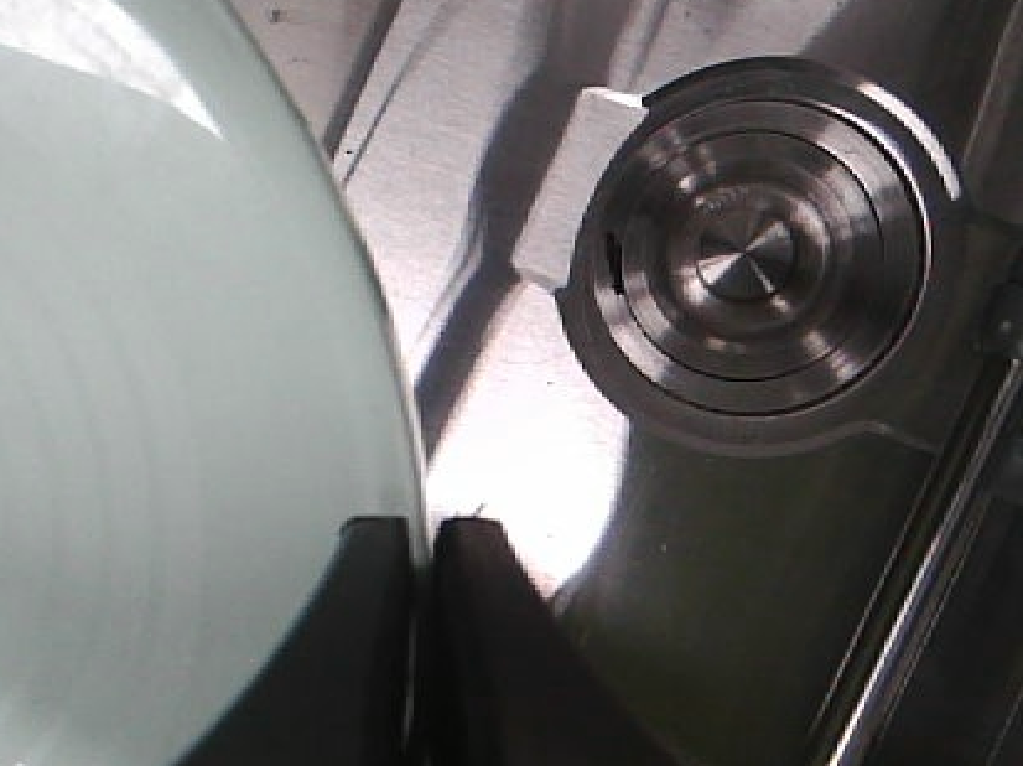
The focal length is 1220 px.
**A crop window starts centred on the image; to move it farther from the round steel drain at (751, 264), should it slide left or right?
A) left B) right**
A)

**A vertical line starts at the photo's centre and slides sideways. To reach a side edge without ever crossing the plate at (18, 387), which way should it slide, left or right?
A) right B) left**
A)

